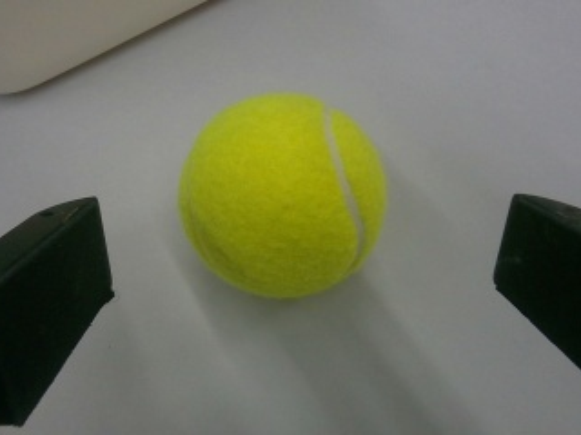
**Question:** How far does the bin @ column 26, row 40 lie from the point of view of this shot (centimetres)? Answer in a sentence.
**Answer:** I'd estimate 17.7 centimetres.

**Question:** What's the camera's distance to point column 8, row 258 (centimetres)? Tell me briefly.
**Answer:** Depth: 6.3 centimetres.

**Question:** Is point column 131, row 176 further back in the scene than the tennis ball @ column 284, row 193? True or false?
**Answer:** true

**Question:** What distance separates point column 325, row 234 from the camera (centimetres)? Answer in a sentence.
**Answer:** I'd say 10.7 centimetres.

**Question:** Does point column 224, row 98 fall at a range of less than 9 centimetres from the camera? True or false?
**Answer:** false

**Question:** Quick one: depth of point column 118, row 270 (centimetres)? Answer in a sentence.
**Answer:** The camera is 15.4 centimetres from point column 118, row 270.

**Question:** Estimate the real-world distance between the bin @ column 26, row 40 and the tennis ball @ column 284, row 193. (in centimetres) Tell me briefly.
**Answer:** approx 16.3 centimetres

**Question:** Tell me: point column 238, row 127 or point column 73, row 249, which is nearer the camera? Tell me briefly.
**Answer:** Point column 73, row 249, it seems.

